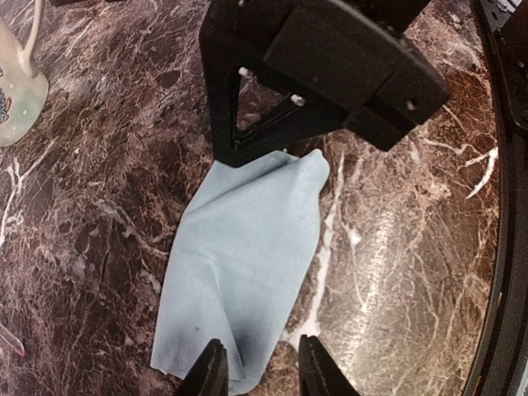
the light blue cloth at (244,247) left-right offset relative to the gripper (inches): 0.4 left
forward distance from the jaw tips along the gripper's pointing direction to the seahorse mug at (25,86) (inches): 4.2
the light blue cloth at (244,247) forward separation from the fingertips along the gripper's pointing direction (inches): 2.2
the seahorse mug at (25,86) offset from gripper (L/R) (inches): 6.9 left
